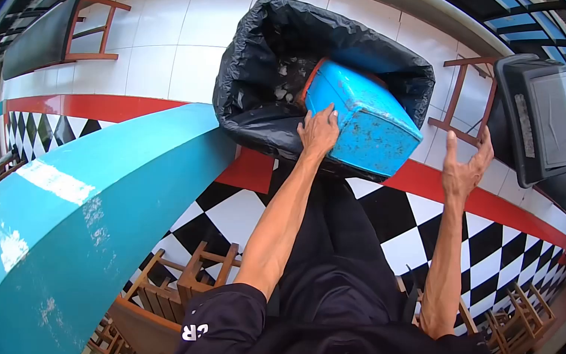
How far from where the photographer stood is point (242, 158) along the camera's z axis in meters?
1.191

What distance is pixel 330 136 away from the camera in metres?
0.477

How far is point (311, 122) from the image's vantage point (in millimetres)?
500

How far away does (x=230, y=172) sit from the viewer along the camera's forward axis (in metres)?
1.115

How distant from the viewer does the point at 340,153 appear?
1.775 ft

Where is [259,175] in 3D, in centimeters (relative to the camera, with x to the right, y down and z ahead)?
(-12.4, -0.6, 121.6)

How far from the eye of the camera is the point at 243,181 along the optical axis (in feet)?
3.777

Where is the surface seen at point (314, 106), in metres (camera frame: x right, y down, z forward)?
(0.093, -0.214, 0.670)

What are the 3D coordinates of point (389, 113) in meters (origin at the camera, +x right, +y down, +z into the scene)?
(0.242, -0.152, 0.475)

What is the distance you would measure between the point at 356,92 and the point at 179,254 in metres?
1.767

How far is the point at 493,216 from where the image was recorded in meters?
1.146

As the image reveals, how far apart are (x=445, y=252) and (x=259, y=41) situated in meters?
0.652

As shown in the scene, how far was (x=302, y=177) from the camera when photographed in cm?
41.2

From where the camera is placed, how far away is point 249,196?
139.1 centimetres

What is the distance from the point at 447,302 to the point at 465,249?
1.616 meters

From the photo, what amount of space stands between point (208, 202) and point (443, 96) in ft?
5.118
